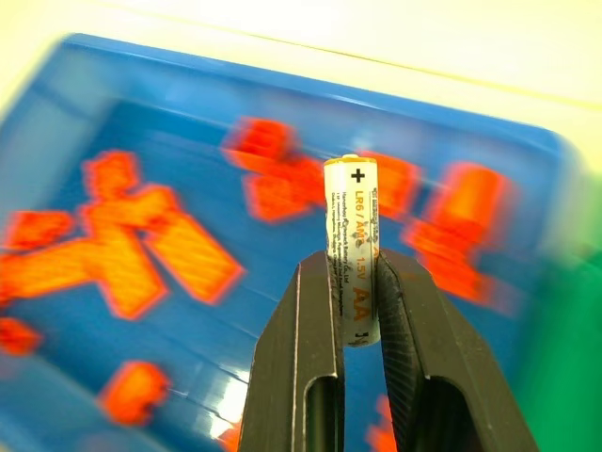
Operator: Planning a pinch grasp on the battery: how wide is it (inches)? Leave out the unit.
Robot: 0.5
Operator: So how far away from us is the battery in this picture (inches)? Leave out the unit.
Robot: 3.5
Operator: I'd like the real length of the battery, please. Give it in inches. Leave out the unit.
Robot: 1.8
